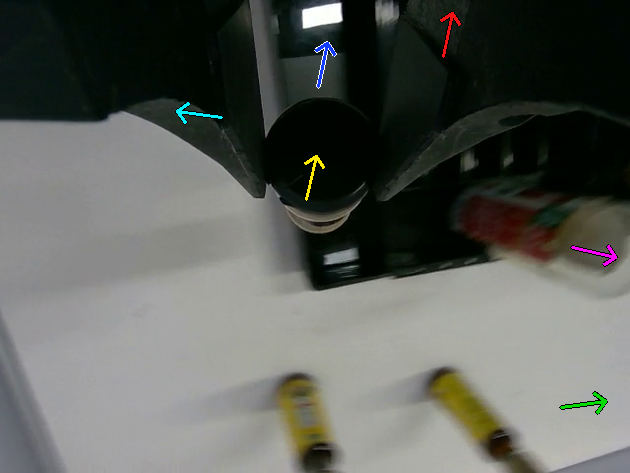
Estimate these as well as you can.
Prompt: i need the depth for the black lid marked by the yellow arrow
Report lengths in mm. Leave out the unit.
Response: 133

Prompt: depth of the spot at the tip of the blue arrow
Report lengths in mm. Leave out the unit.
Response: 343

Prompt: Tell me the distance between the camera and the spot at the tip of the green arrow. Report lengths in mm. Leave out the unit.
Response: 513

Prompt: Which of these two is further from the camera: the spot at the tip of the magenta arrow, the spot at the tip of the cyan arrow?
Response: spot at the tip of the magenta arrow

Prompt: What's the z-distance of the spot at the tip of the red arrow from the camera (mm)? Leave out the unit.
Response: 77

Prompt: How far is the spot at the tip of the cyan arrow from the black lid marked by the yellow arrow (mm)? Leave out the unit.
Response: 70

